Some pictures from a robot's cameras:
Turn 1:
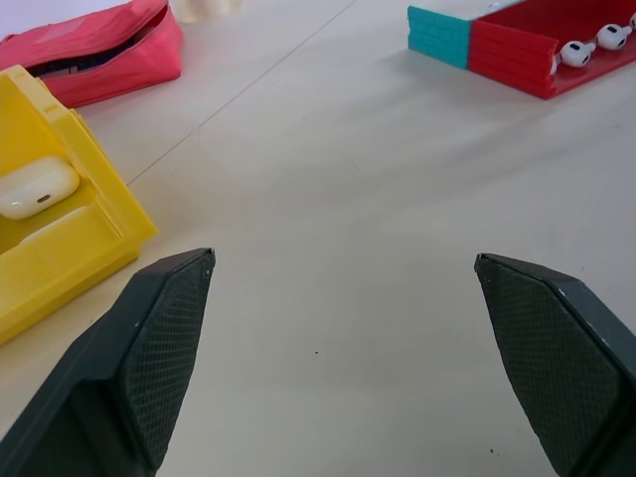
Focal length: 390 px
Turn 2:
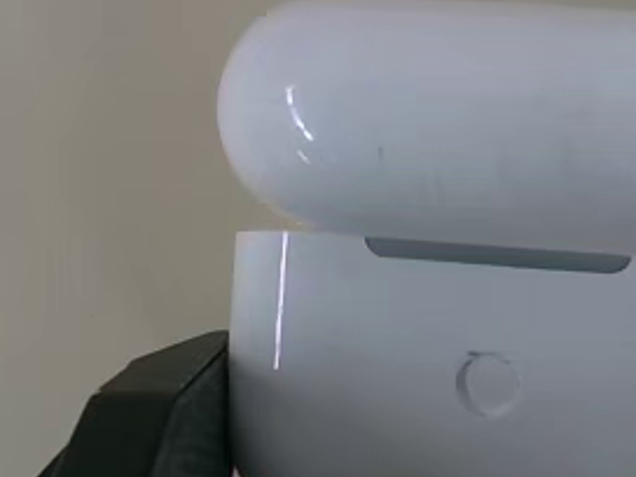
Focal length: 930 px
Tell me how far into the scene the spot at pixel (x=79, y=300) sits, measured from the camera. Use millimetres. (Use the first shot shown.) roughly 206mm
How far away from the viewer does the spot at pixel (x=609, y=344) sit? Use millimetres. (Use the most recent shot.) roughly 82mm
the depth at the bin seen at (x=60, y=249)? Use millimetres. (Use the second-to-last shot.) roughly 190mm
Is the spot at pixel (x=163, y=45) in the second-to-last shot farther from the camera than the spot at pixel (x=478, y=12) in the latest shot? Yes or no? yes
